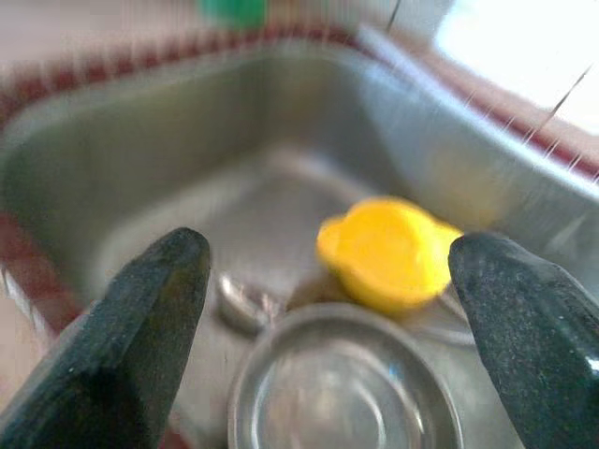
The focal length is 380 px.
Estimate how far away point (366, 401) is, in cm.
28.6
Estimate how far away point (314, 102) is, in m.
0.39
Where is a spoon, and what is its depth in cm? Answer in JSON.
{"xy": [241, 304], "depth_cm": 30.6}
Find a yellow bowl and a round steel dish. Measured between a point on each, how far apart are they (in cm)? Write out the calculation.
Yellow bowl: at (388, 248), depth ≈ 34.8 cm
Round steel dish: at (345, 398), depth ≈ 28.8 cm
Difference across the image ≈ 12.0 cm
Depth difference = 34.8 - 28.8 = 6.0 cm
Distance = √(difference across the image² + depth difference²) = √(12.0² + 6.0²) = 13.4 cm
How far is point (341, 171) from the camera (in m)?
0.41
